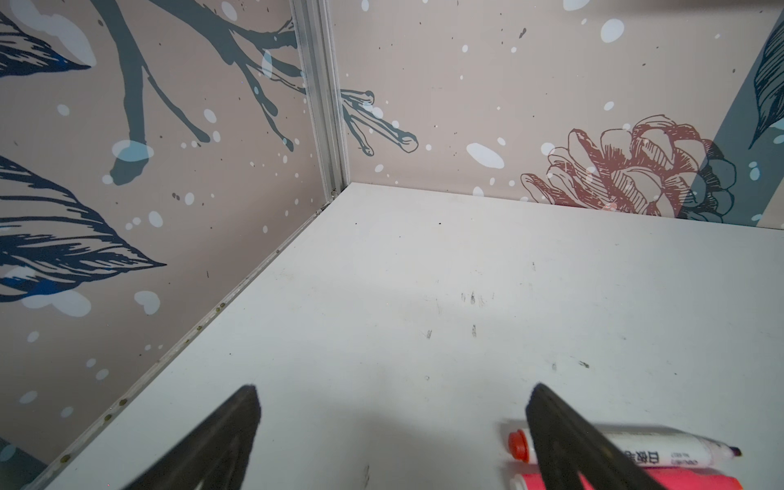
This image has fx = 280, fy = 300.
Q: Is the red cap at <518, 443> located left or right of the gripper in the camera view? Format: JSON
A: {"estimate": "right"}
Q: If the red cap at <518, 443> were picked up and set down at the white marker at <651, 448>, which way would it have moved across the image: left or right? Format: JSON
A: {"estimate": "right"}
Q: Does pushing the gripper 2 cm ahead make its fingertips undershoot the white marker at <651, 448>? Format: JSON
A: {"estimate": true}
